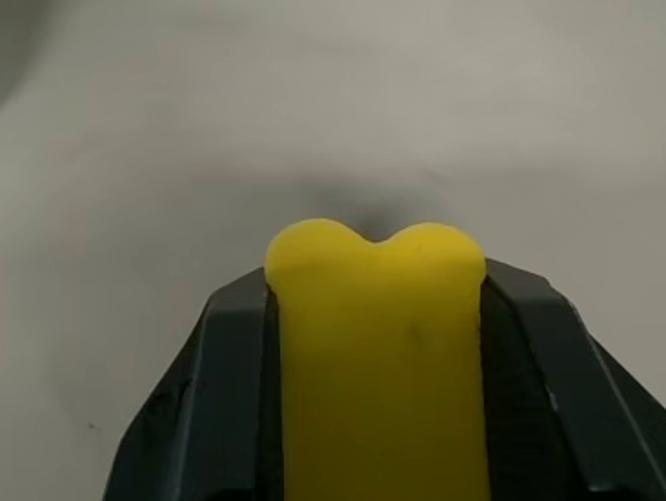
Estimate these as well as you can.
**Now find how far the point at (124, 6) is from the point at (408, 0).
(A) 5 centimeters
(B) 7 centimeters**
A

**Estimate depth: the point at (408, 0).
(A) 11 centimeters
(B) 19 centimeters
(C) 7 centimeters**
A

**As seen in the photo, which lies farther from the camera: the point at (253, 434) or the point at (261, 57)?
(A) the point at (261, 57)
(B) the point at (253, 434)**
A

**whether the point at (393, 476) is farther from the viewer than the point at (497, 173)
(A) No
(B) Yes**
A

